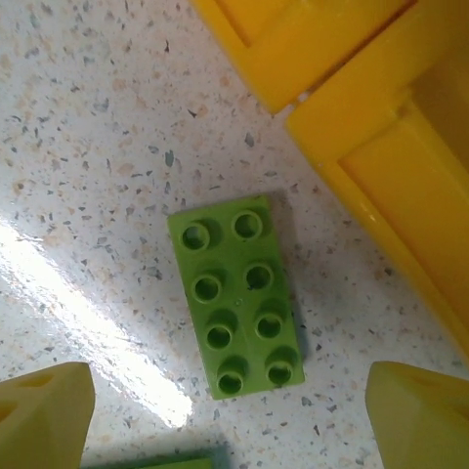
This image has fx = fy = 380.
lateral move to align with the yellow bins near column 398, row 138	right 3 centimeters
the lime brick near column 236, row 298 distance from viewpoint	12 centimeters
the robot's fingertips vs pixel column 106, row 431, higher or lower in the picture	higher
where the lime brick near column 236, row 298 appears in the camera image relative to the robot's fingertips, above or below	above
